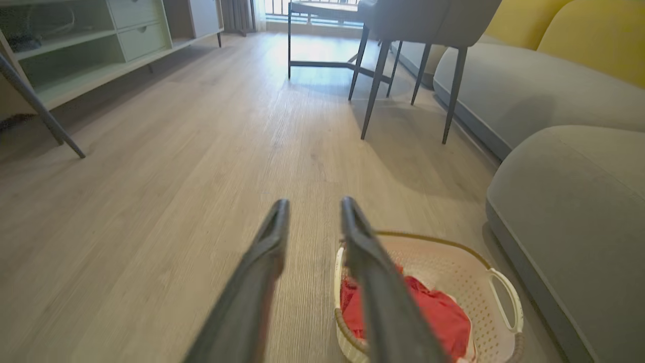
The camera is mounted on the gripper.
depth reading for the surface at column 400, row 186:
876 mm
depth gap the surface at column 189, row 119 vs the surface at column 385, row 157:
156 mm
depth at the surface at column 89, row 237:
639 mm
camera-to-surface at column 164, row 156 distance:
937 mm
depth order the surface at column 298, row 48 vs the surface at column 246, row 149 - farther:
The surface at column 298, row 48
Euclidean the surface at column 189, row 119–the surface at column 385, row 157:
939 mm
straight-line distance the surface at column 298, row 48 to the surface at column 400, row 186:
2151 mm
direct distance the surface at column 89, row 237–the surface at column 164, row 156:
381 mm
